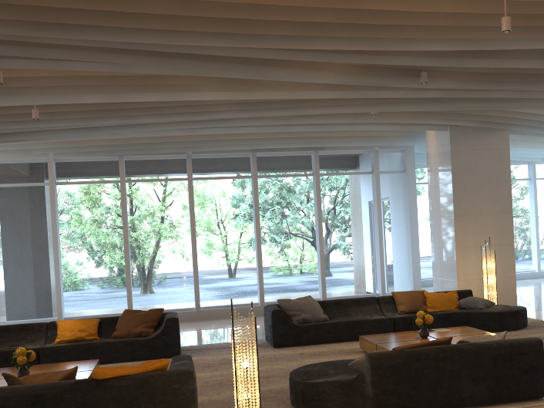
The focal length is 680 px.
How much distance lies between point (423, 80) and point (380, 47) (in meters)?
1.79

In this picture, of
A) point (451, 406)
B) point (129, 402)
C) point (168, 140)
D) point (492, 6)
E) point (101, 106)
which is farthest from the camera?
point (168, 140)

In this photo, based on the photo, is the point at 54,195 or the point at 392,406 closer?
the point at 392,406

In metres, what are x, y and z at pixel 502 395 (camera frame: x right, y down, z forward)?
(2.06, 1.71, 5.90)

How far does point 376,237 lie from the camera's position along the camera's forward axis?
606 inches

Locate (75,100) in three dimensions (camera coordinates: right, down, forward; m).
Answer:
(-2.50, -1.31, 9.11)

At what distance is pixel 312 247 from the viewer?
15200 mm

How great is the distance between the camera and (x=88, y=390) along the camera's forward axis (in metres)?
5.41

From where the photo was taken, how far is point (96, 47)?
7101 mm

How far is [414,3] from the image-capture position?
667 centimetres

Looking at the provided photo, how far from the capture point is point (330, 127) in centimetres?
1230

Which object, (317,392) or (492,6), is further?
(492,6)

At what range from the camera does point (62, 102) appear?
910 centimetres

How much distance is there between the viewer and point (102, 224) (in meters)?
14.6

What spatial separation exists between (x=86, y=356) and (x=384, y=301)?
465 centimetres

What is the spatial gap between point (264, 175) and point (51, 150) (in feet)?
14.3

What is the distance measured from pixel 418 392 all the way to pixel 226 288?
9363 mm

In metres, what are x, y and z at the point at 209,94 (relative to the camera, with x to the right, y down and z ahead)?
(-0.81, -1.44, 9.23)

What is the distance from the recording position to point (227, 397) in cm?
701

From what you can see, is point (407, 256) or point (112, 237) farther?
point (407, 256)

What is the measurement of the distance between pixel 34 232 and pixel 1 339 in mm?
4650

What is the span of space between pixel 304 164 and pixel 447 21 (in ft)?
28.0

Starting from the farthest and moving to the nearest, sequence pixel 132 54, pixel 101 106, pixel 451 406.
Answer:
pixel 101 106, pixel 132 54, pixel 451 406
